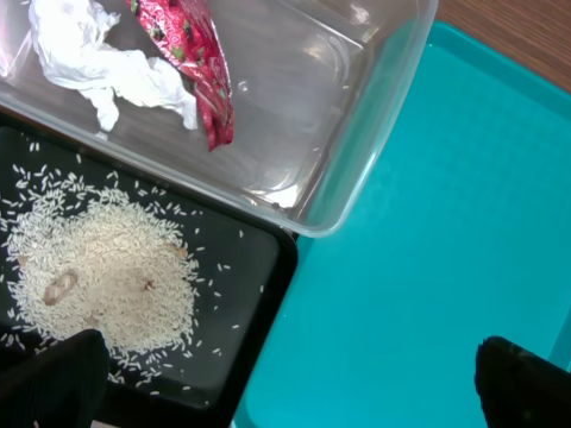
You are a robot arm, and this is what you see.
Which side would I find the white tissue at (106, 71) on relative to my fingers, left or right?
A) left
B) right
A
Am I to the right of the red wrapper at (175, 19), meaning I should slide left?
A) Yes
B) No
A
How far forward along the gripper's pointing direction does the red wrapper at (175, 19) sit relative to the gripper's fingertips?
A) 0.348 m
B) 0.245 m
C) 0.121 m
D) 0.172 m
B
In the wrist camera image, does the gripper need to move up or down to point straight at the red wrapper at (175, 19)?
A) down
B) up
B
